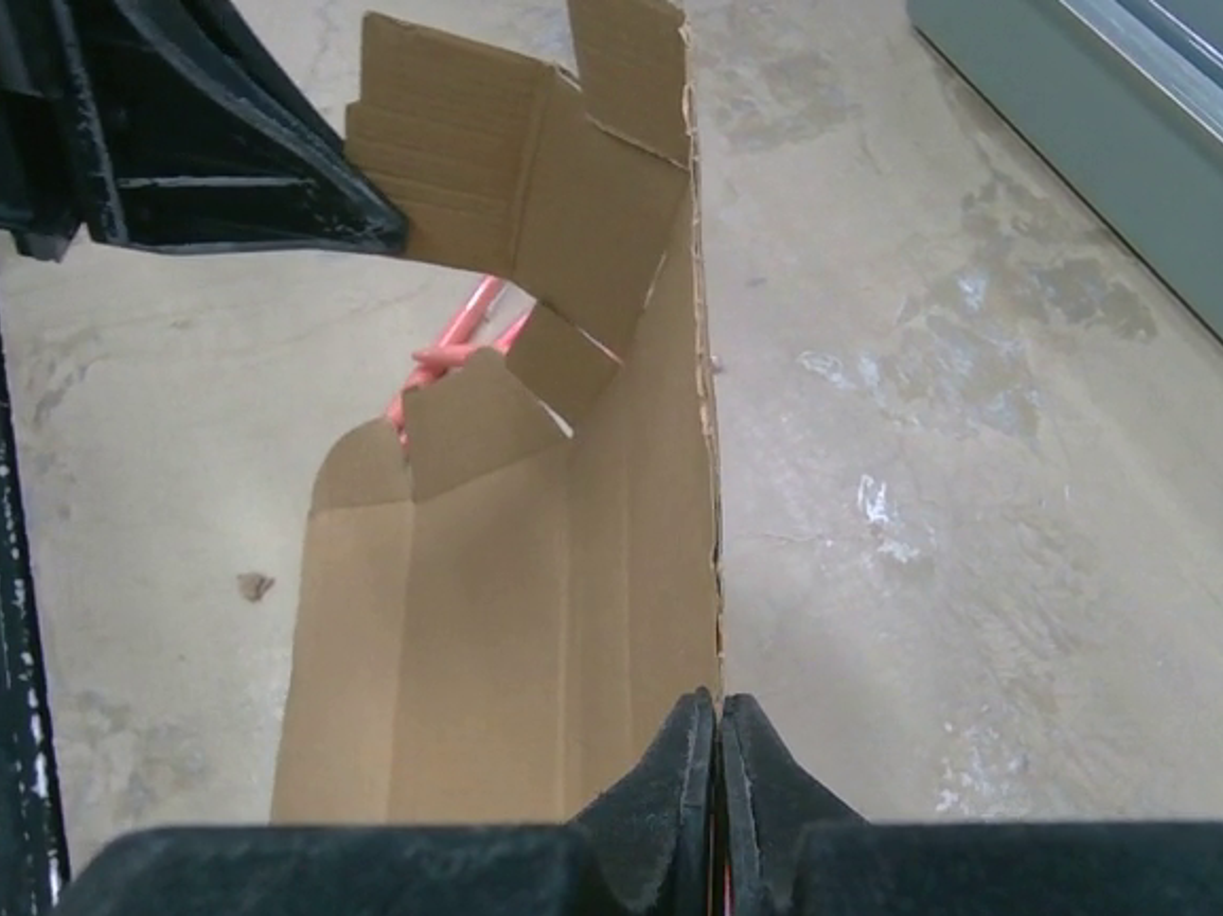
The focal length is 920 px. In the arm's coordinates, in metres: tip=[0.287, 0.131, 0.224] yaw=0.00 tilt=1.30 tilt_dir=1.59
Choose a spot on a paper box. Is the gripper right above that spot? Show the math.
Paper box: at (511, 550)
Going straight down, the gripper lands at: (761, 865)
Error right in the image ≈ -0.097 m
Error up in the image ≈ 0.116 m
Image right, in the arm's axes = (cos(yaw), sin(yaw)) = (cos(0.00), sin(0.00)) = (1.000, 0.000)
Image up, in the arm's axes = (-sin(yaw), cos(yaw)) = (0.000, 1.000)
Move = error right × image right + error up × image up = -0.097 × (1.000, 0.000) + 0.116 × (0.000, 1.000) = (-0.097, 0.116) m
Target = tip + move = (0.287, 0.131) + (-0.097, 0.116) = (0.190, 0.247) m
Distance to move = √((-0.097)² + 0.116²) = 0.151 m
Lined up (within 0.02 m)? 0.151 ≥ 0.02, so no
